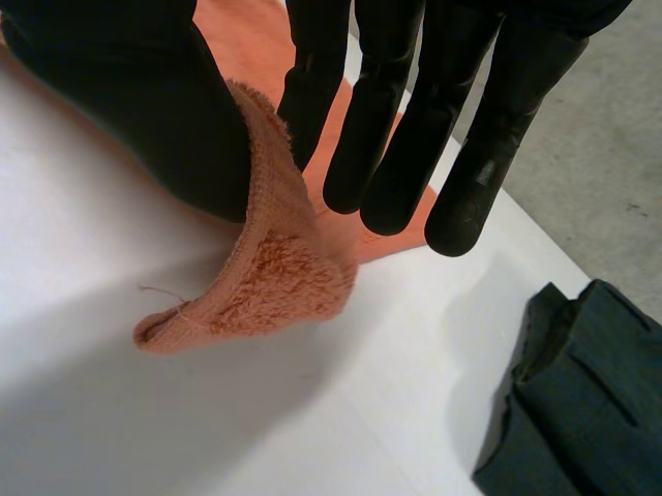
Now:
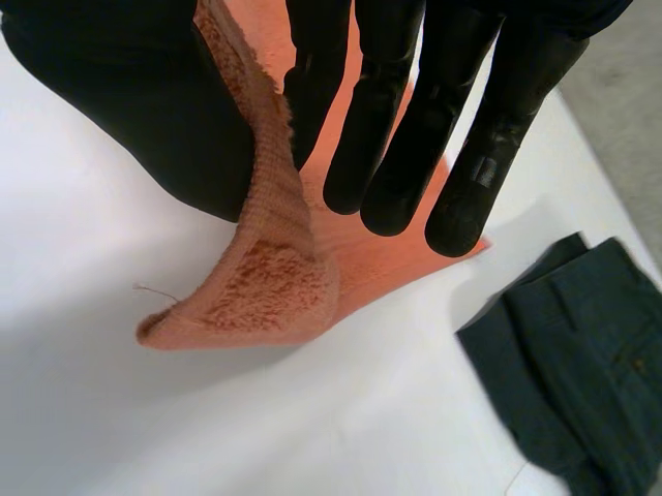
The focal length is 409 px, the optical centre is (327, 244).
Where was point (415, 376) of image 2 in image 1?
out of view
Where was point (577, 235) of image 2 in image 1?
[551, 285]
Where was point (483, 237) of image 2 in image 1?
[454, 313]
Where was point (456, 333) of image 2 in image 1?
[474, 477]
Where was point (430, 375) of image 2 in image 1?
out of view
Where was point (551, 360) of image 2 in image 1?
[623, 482]
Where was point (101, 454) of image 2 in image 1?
out of view
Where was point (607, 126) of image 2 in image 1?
[521, 172]
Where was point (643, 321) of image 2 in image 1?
out of view
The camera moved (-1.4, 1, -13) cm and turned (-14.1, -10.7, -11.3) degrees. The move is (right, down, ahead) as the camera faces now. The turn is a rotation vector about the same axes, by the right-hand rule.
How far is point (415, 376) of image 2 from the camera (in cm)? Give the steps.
Same point in image 1: out of view, so can't triangulate
Estimated depth: about 32.0 cm
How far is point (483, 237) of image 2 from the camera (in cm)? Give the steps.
Same point in image 1: (454, 313)
Lens distortion: small
Without the rotation = (454, 313) rotated by (14.1, 10.7, 11.3) degrees = (533, 246)
Shift in x = 533 - 483 = 50 px
Pixels from centre = 533 - 327 = 206 px
Depth = (focal length * move right - pixels from centre * move ahead) / shift = (409 * (-1.4) - 206 * (-13)) / 50 = (-572.6 - (-2678)) / 50 = 2105.4 / 50 = 42.1 cm
